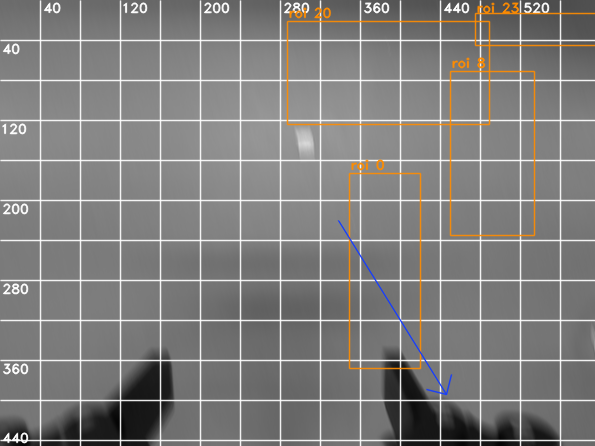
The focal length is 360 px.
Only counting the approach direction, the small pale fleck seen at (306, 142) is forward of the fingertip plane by 0.42m.
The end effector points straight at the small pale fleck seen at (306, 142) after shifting 0.02m to the right and 0.16m up.
